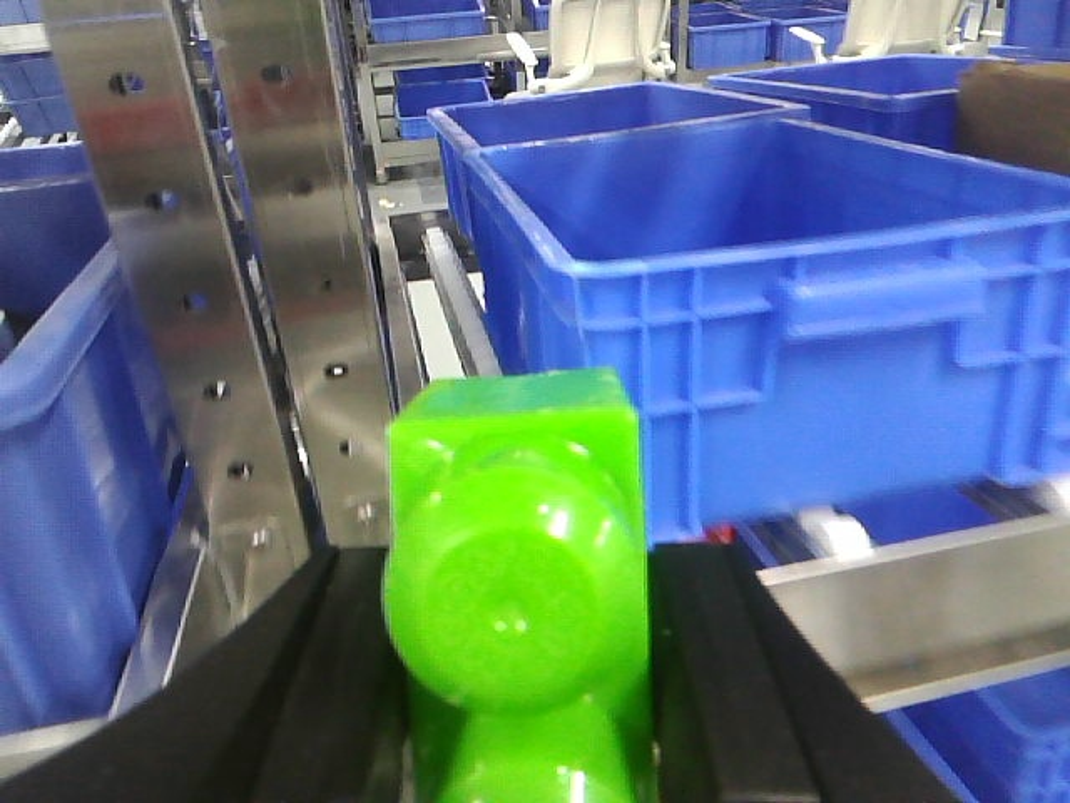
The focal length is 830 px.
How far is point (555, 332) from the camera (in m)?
0.439
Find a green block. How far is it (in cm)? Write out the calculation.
Pixel: (514, 589)
Edge pixels: (384, 592), (645, 585)
Apparent span = sqrt((645 - 384)^2 + (592 - 585)^2) = 261 px
Actual span: about 2.8 cm
Depth = focal length * actual span / apparent span = 830 * 2.8 / 261 = 8.9 cm
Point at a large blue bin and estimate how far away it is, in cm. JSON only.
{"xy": [87, 435], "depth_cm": 38.8}
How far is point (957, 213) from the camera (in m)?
0.574
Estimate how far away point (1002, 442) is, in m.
0.466
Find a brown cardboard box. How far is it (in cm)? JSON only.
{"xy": [1012, 104], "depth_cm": 75.4}
